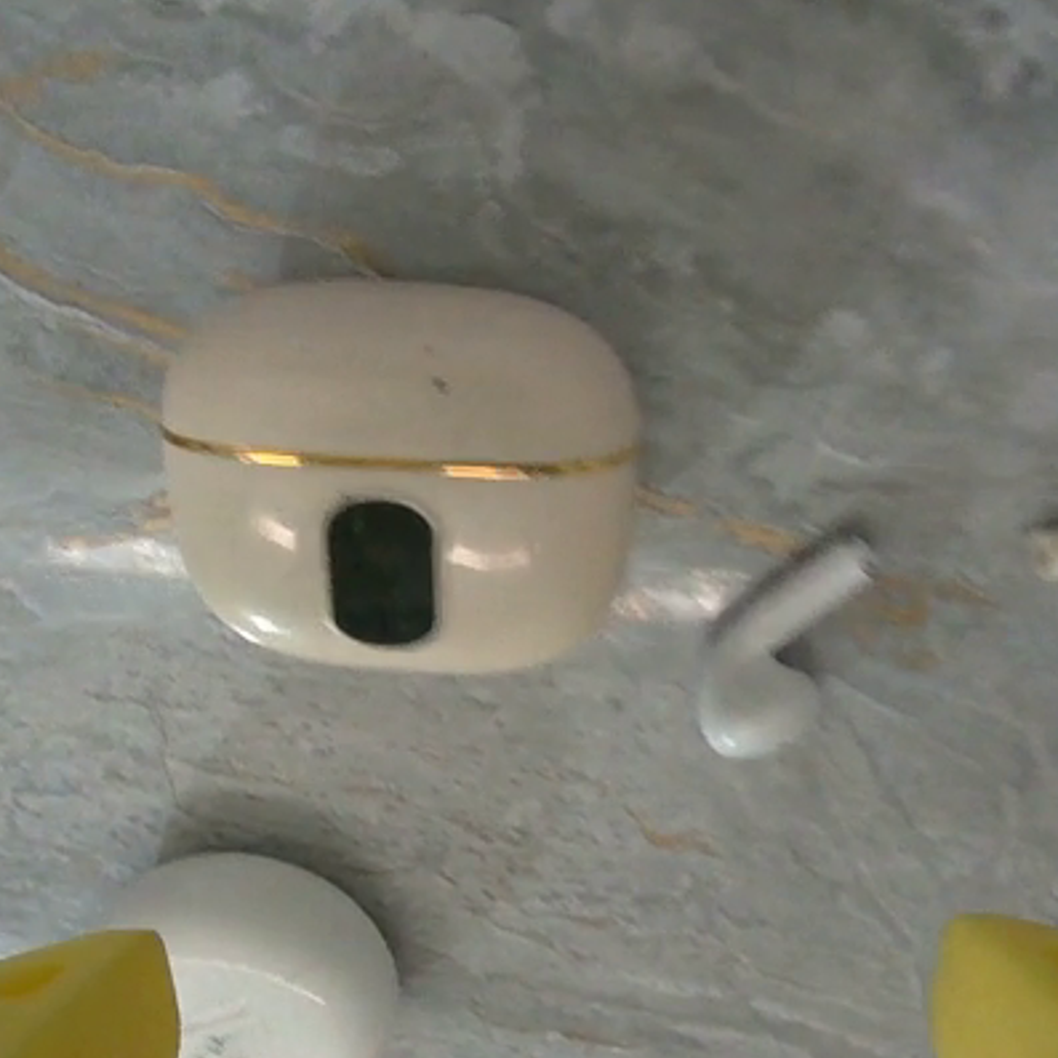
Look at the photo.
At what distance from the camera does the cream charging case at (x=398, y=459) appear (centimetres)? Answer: ~10.7 centimeters
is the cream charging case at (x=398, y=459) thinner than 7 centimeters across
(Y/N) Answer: Y
